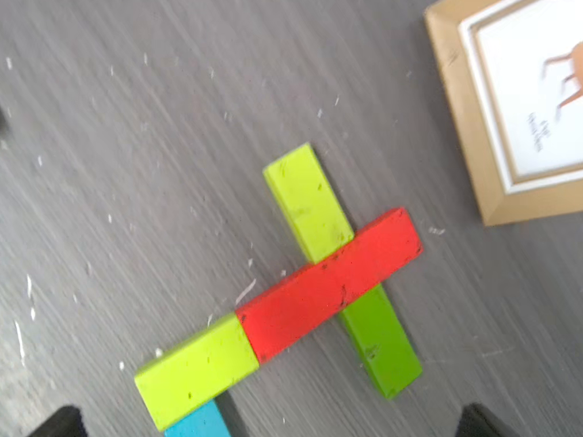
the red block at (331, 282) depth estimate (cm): 22.4
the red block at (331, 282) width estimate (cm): 2.9
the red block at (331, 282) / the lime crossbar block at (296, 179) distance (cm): 5.9
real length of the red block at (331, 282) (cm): 11.7
